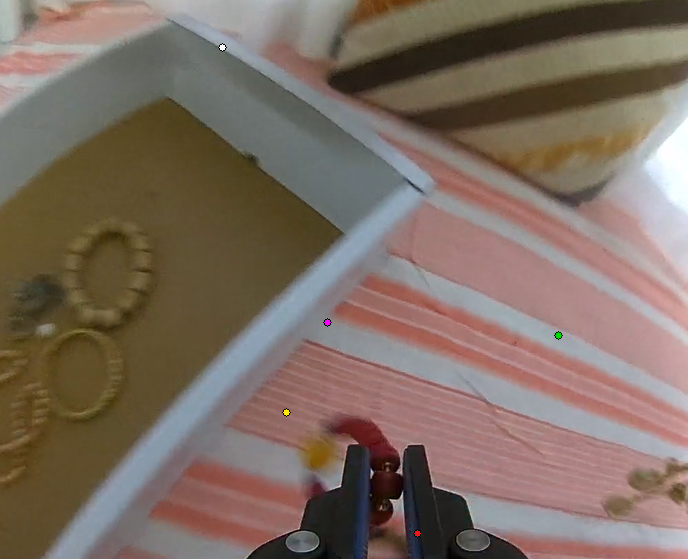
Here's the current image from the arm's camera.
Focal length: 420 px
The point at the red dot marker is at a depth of 3 inches.
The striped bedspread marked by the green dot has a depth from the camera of 16 inches.
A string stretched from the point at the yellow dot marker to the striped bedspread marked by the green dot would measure 11 inches.
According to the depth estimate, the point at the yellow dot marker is 12 inches from the camera.
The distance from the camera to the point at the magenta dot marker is 13 inches.
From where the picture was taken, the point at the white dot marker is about 13 inches away.
